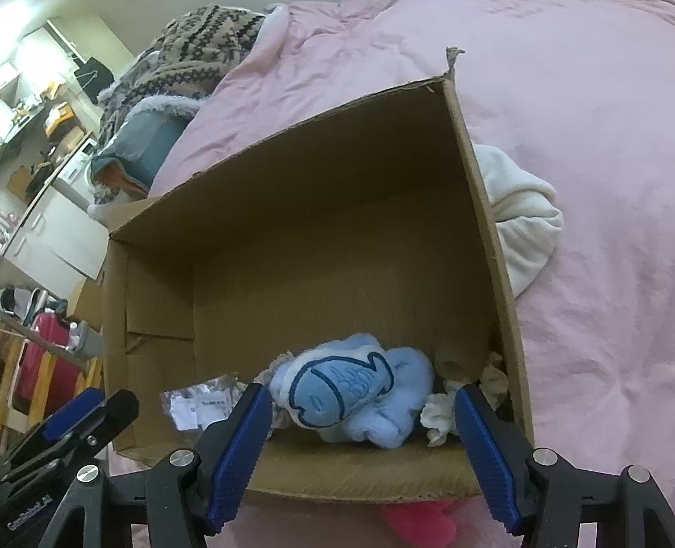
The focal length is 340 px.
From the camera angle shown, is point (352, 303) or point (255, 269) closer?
point (352, 303)

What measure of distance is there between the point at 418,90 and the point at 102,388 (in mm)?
1736

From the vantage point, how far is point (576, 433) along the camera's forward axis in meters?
0.15

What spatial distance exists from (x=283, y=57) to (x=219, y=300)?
855 mm

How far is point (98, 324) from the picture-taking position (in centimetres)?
179.8

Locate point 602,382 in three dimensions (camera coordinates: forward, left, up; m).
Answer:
(0.159, -0.165, -0.065)

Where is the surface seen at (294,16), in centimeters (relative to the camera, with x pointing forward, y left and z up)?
(92.4, 16.5, 88.3)

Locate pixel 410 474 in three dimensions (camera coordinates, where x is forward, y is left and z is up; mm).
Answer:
(137, -33, -93)

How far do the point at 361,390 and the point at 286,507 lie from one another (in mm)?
120

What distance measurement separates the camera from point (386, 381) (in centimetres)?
18.2

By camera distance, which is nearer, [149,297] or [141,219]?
[141,219]

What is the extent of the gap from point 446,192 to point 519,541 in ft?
0.76

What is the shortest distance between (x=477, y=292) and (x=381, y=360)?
0.263 feet

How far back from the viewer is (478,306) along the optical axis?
20.7 cm

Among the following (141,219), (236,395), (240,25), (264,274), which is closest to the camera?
(141,219)

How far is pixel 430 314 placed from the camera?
22.1 cm

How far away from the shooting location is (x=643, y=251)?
177 millimetres

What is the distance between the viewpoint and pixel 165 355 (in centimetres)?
28.2

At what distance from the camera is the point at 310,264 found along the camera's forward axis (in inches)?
10.70

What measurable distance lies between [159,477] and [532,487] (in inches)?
3.56

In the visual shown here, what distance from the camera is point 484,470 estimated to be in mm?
76

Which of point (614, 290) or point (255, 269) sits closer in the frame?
point (614, 290)

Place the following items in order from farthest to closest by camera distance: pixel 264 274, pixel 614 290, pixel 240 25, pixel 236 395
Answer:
pixel 240 25
pixel 264 274
pixel 236 395
pixel 614 290
